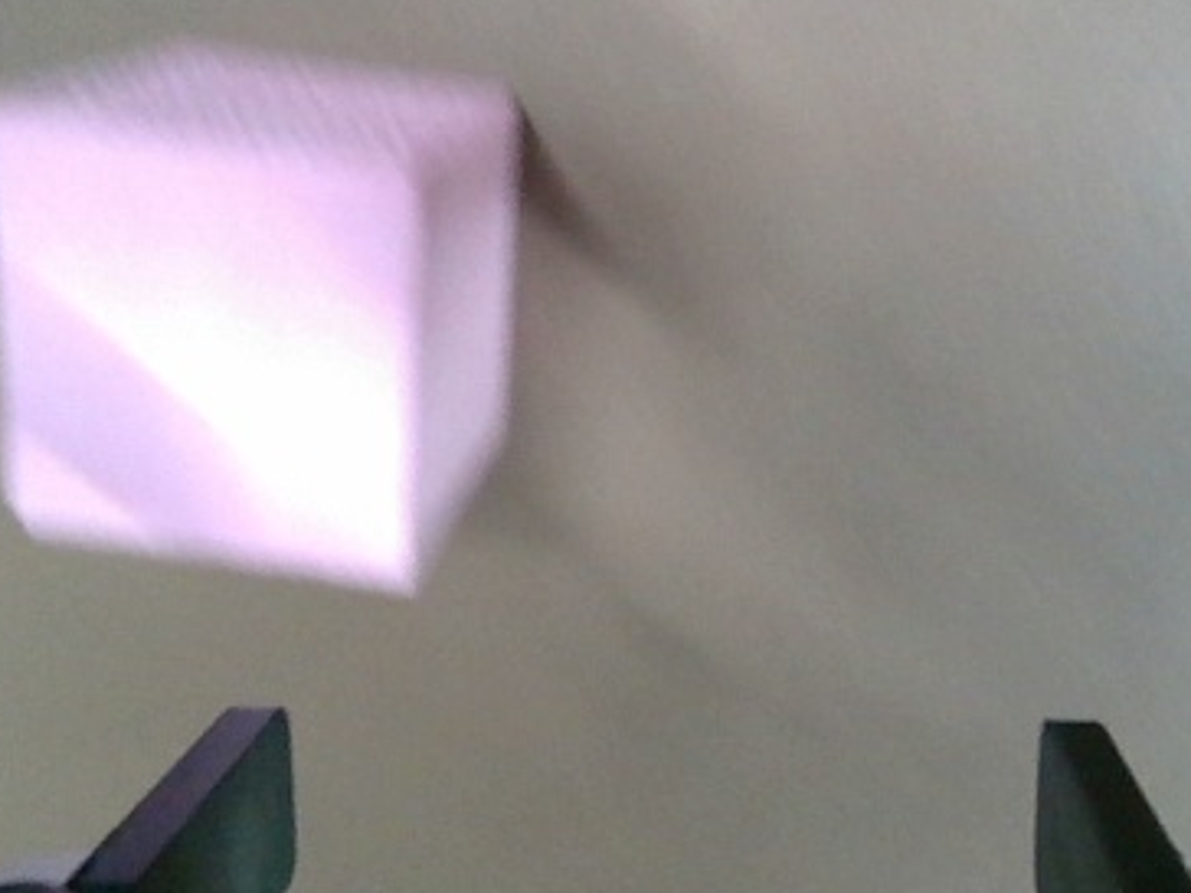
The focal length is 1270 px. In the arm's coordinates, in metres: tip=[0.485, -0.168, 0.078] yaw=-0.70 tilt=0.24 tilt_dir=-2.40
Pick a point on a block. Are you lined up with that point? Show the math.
Block: pixel (253, 250)
Spot straight below the gripper: (705, 484)
Error right in the picture ≈ -0.056 m
Error up in the picture ≈ 0.065 m
Picture right, in the arm's axes = (cos(yaw), sin(yaw)) = (cos(-0.70), sin(-0.70)) = (0.765, -0.644)
Picture up, in the arm's axes = (-sin(yaw), cos(yaw)) = (0.644, 0.765)
Move = error right · picture right + error up · picture up = -0.056 · (0.765, -0.644) + 0.065 · (0.644, 0.765) = (-0.001, 0.086) m
Target = tip + move = (0.485, -0.168) + (-0.001, 0.086) = (0.484, -0.082) m
Distance to move = √((-0.001)² + 0.086²) = 0.086 m
Lined up (within 0.02 m)? 0.086 ≥ 0.02, so no
